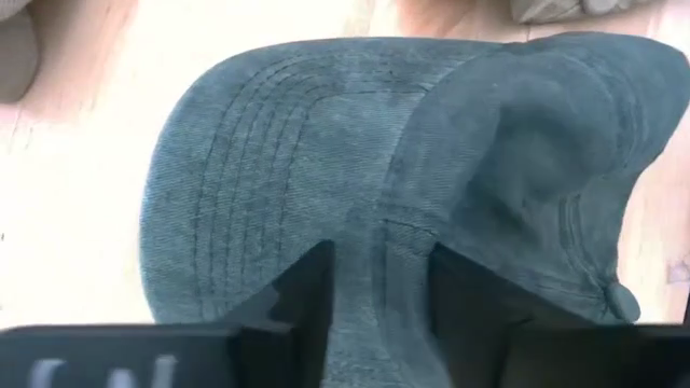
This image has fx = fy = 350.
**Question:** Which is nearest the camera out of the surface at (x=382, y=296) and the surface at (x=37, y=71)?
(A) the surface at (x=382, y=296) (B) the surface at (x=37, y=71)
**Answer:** A

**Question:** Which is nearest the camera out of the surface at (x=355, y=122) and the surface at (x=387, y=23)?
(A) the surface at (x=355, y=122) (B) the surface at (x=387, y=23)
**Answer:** A

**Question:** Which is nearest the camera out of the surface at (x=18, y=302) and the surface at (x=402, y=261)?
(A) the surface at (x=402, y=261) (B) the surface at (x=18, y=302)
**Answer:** A

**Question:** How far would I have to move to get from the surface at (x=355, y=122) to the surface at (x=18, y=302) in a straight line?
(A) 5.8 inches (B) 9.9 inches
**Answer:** A

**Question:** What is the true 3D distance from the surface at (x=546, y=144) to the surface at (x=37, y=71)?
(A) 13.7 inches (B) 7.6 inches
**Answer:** B

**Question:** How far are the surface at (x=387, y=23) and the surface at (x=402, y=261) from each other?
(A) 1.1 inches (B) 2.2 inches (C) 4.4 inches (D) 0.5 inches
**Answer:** C

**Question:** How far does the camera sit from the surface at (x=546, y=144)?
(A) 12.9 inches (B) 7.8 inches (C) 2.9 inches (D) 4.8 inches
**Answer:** D

